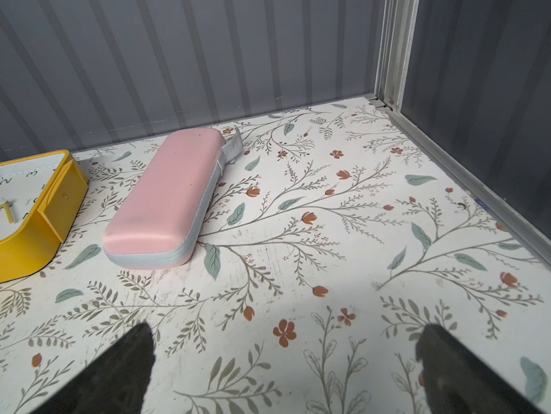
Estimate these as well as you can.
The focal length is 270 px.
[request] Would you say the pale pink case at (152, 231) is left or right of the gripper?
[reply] Left.
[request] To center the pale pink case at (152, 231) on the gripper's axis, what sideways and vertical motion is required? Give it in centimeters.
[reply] The gripper should go 12 centimeters to the left and 5 centimeters down.
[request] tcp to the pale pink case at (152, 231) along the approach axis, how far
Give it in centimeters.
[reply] Something like 12 centimeters.
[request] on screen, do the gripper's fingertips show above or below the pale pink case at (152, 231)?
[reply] In the image, the gripper's fingertips are below the pale pink case at (152, 231).
